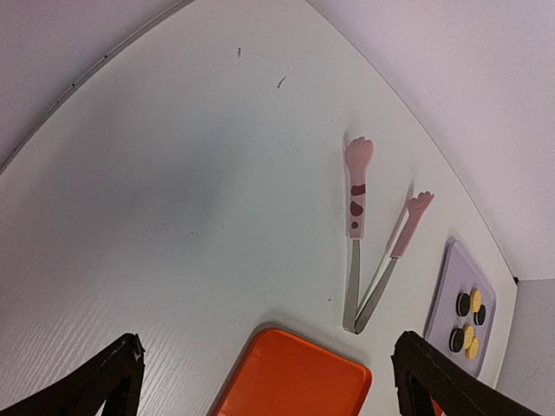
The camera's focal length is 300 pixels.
* **nearer the camera, the spot at pixel (418, 172) or the spot at pixel (105, 354):** The spot at pixel (105, 354).
* **true distance the spot at pixel (171, 197) to the spot at pixel (125, 165):** 0.051 meters.
* **the spot at pixel (280, 231) depth beyond the spot at pixel (125, 165):** 0.064 meters.
